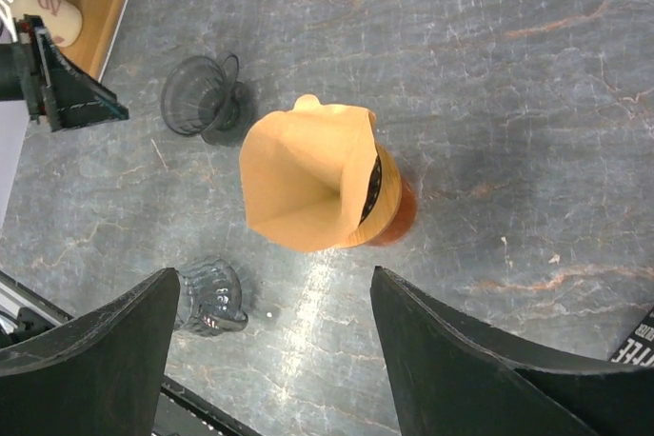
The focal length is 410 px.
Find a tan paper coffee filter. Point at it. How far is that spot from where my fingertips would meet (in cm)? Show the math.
Where the fingertips would meet: at (273, 278), depth ≈ 14.9 cm
Tan paper coffee filter: at (307, 159), depth ≈ 33.9 cm
Forward = object depth - fingertip depth = 33.9 - 14.9 = 19.0 cm
Right of the fingertips ≈ 2.5 cm
Down from the fingertips ≈ -7.5 cm
Straight-line distance = √(forward² + right² + down²) = √(19.0² + 2.5² + (-7.5)²) = 20.6 cm
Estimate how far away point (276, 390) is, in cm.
52.5
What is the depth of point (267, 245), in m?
0.548
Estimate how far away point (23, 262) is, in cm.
79.1
